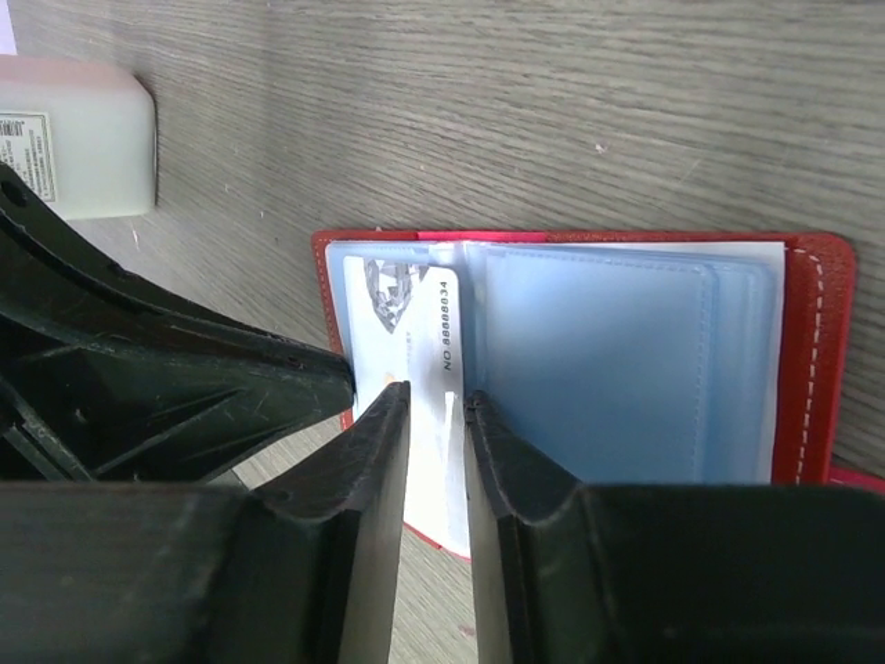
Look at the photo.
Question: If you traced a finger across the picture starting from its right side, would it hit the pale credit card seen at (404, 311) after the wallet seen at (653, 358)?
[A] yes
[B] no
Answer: A

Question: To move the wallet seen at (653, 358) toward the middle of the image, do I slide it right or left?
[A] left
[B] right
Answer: A

